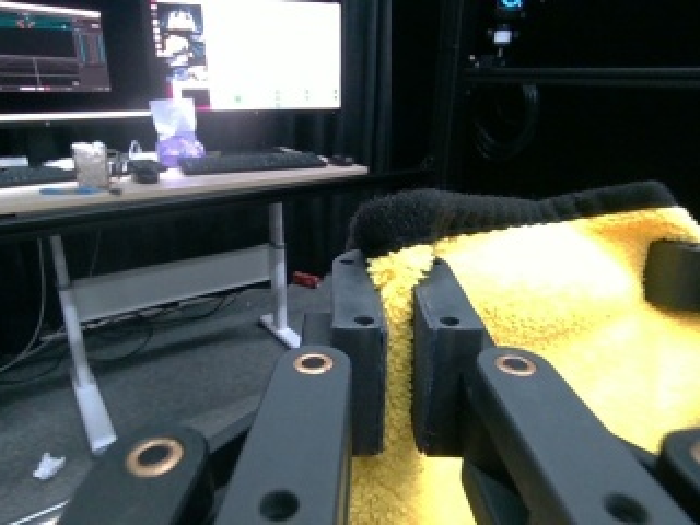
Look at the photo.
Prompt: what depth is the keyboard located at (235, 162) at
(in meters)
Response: The depth is 1.387 meters.

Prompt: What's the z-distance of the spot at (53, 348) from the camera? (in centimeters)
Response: Roughly 177.1 centimeters.

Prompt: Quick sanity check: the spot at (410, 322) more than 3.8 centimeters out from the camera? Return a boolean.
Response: True

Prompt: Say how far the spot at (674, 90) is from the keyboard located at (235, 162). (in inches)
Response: approx 43.3 inches

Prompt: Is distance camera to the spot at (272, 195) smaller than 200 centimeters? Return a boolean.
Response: True

